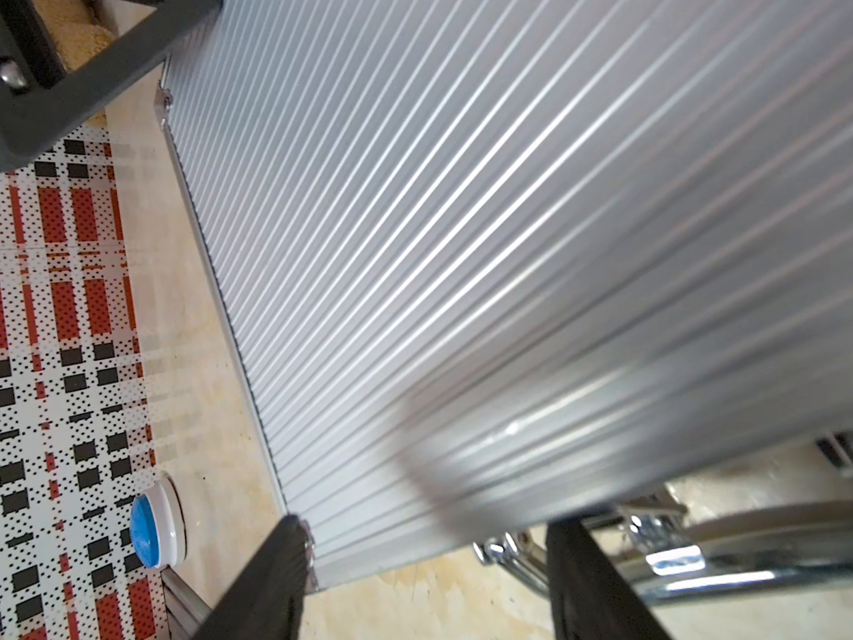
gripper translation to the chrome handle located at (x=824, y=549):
3.3 inches right, 0.0 inches up, 0.0 inches forward
